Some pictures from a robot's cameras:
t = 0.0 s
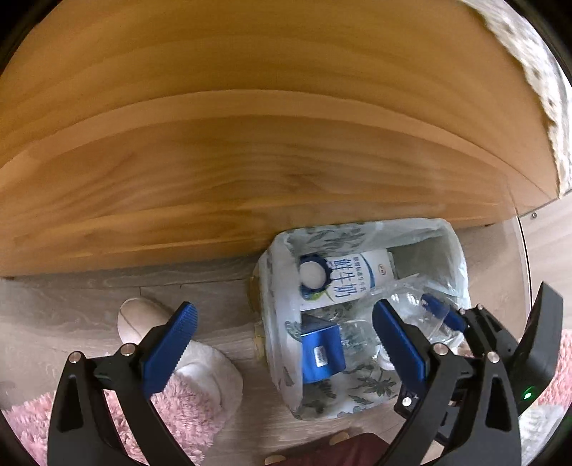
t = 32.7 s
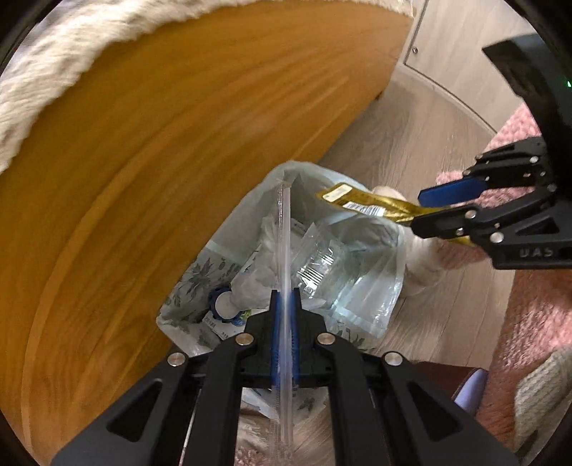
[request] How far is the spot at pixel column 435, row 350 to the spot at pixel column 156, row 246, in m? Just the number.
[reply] 0.551
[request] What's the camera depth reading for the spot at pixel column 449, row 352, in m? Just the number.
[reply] 0.365
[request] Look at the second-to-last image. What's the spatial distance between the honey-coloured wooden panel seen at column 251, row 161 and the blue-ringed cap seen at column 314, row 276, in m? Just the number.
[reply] 0.228
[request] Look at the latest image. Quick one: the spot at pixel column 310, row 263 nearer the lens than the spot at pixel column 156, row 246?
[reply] No.
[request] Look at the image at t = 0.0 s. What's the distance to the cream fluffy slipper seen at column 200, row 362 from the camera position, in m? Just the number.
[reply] 0.246
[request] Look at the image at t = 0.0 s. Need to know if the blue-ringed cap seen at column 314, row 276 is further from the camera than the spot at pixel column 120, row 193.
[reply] Yes.
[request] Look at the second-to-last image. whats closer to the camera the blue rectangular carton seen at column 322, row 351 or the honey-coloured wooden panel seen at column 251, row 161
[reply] honey-coloured wooden panel
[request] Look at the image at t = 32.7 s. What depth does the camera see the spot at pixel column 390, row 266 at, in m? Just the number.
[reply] 0.245
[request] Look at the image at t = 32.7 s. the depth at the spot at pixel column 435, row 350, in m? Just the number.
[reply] 0.368
